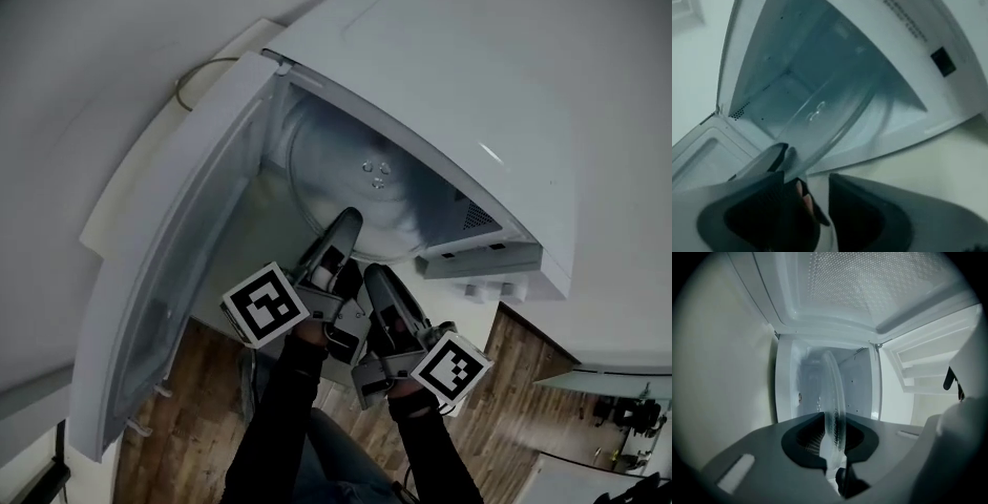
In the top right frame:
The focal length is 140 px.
Query: Tell me which of point <765, 141> and point <771, 107> sits nearer to the lens.
Result: point <765, 141>
Query: Please report the distance between the lens and point <731, 25>.
Result: 10.1 centimeters
Query: Tell me the distance from the camera to point <672, 106>.
Result: 32.3 centimeters
Query: Of point <797, 54> and point <748, 100>, which sits deeper in the scene?
Result: point <797, 54>
